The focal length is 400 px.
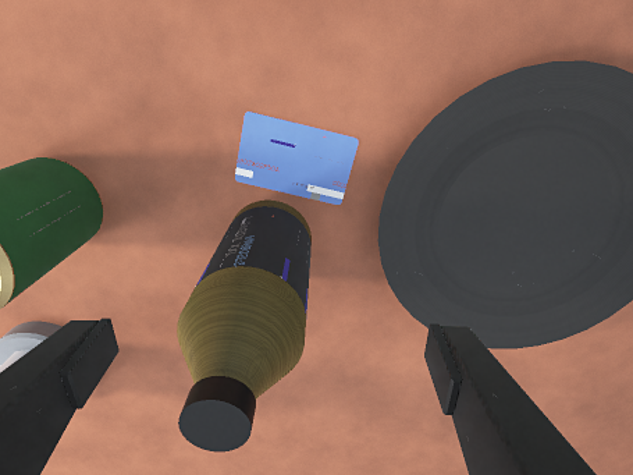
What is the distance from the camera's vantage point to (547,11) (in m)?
0.260

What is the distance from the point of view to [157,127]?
0.295m

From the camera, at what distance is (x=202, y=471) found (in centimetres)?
45.3

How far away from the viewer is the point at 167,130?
0.970 ft

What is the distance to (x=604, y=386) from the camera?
39.1 centimetres

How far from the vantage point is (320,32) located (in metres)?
0.267

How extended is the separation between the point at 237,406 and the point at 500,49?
0.895 feet

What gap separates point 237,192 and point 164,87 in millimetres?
91

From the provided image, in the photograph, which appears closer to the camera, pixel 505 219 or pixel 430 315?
pixel 505 219

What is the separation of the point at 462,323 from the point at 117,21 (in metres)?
0.350

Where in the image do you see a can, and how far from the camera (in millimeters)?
(21, 229), 235 millimeters

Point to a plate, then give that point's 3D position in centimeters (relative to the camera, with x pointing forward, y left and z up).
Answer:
[533,204], at (31.0, -16.9, 2.6)

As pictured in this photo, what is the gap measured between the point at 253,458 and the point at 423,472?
19.2cm

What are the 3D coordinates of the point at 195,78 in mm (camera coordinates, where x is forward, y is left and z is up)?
(281, 86, 112)

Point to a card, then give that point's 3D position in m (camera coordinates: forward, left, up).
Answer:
(294, 158), at (0.302, 0.017, 0.060)

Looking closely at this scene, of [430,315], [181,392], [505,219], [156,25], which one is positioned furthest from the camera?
[181,392]

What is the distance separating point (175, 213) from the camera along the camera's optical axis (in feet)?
1.060

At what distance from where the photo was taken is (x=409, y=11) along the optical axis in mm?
261

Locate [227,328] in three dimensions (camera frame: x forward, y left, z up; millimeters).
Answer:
(186, 42, -42)

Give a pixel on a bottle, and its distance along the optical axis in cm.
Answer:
[244,322], 18.9 cm
